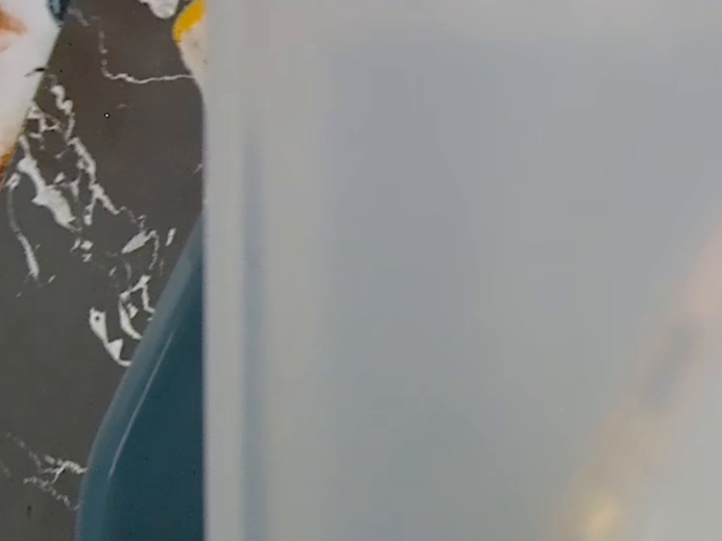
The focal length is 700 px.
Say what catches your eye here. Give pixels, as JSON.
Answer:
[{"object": "frosted clear pencil case", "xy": [533, 425]}]

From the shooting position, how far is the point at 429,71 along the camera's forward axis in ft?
0.26

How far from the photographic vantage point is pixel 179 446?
0.18 m

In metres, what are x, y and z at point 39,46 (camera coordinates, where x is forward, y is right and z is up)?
(0.379, -0.127, 0.084)

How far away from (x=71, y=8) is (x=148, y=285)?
0.11 metres

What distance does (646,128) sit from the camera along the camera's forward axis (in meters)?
0.07

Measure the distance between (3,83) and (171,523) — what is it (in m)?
0.26

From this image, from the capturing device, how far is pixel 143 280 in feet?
0.99

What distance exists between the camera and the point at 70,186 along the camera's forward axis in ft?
1.09

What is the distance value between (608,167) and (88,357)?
27.3 cm

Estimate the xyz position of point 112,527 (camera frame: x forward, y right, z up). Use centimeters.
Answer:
(17.5, -5.3, -5.6)

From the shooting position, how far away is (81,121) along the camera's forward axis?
33.3 cm

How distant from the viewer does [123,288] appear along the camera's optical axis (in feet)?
1.00

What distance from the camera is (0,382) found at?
1.105ft
